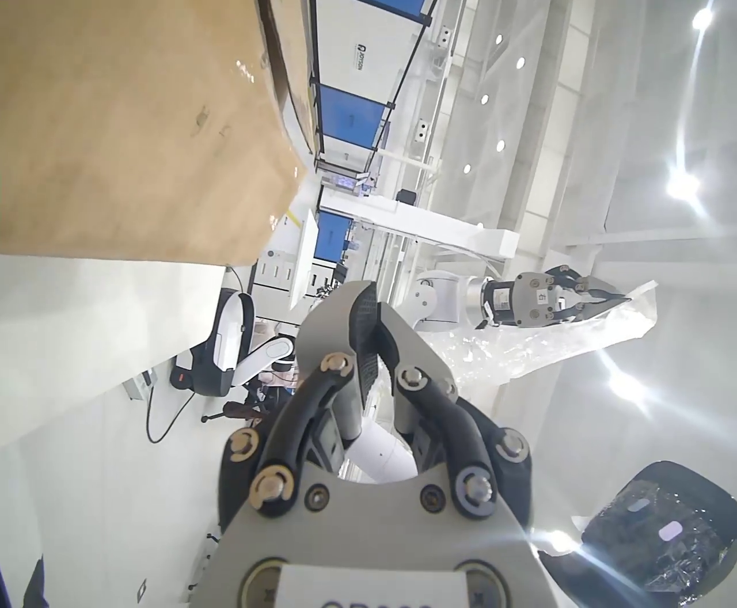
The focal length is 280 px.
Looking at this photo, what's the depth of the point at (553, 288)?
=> 34.1cm or so.
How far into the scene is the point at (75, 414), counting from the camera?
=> Close to 96.6cm.
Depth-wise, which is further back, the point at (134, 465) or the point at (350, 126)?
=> The point at (350, 126) is further.
